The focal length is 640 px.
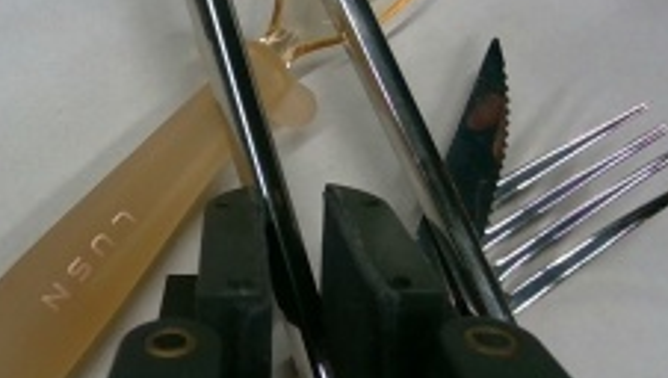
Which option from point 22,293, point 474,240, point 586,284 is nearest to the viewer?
point 22,293

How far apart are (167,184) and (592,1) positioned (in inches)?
4.59

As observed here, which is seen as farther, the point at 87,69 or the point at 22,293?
the point at 87,69

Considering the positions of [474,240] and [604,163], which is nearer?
[474,240]

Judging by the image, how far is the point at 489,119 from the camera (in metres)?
0.141

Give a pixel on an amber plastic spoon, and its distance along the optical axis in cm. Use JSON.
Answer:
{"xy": [116, 252], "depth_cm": 10.0}

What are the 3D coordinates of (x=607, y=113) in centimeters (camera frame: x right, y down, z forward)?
(6.1, -1.7, 15.7)

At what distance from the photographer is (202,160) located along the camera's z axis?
0.341 ft

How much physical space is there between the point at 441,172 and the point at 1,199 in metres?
0.078

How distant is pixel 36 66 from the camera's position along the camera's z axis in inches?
4.61

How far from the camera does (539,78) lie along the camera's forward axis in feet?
0.504

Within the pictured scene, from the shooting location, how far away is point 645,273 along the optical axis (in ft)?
0.483

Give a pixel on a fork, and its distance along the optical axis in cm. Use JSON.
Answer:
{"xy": [563, 225], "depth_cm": 14.4}

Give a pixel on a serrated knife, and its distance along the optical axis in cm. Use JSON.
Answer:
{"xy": [480, 119], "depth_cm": 14.0}

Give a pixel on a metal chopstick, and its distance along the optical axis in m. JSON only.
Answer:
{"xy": [211, 31], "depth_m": 0.104}

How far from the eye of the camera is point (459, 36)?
0.492 ft

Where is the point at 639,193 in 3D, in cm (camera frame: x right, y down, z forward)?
(6.7, 0.1, 15.3)

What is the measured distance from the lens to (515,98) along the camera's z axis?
5.90 inches

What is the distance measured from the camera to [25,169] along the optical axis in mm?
111

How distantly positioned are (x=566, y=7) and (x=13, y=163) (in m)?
0.130

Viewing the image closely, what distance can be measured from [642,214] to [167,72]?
10.8 centimetres
